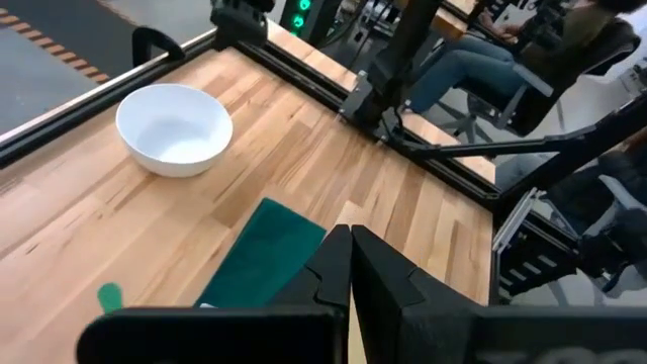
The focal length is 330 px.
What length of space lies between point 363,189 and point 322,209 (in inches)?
4.28

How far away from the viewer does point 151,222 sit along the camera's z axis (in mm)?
445

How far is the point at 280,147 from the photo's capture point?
2.027ft

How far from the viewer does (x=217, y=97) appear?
0.63 m

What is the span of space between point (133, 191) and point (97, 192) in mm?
43

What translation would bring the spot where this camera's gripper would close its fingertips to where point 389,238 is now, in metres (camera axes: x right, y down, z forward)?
(0.105, 0.077, 0.483)

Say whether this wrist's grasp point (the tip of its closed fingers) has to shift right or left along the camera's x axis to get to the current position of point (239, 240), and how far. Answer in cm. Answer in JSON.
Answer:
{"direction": "left", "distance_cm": 13.4}

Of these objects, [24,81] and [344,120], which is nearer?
[344,120]

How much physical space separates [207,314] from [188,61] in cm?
71.8

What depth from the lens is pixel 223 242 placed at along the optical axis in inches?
18.47

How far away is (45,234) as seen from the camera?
0.39 meters

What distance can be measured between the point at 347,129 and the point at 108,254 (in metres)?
0.50

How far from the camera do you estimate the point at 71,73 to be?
1655mm

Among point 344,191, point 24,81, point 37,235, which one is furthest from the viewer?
point 24,81

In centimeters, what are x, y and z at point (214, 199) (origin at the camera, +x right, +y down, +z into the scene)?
(-17.0, 2.3, 50.2)

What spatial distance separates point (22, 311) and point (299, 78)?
606 mm

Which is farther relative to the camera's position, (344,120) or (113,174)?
(344,120)

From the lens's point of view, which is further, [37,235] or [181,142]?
[181,142]

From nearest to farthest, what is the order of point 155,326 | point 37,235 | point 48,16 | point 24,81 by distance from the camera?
point 155,326, point 37,235, point 24,81, point 48,16

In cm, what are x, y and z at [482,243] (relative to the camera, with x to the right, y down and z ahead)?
(33.0, 12.2, 68.5)

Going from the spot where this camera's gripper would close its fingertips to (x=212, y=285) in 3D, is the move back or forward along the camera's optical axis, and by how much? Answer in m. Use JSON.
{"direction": "forward", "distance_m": 0.311}

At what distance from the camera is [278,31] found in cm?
83.1

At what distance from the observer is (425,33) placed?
0.57 meters

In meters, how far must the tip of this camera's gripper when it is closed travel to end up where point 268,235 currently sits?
0.40

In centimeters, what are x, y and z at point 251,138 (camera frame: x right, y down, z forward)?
(-13.7, -8.6, 60.1)

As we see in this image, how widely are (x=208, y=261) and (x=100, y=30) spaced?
210.3 cm

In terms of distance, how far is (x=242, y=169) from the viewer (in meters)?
0.55
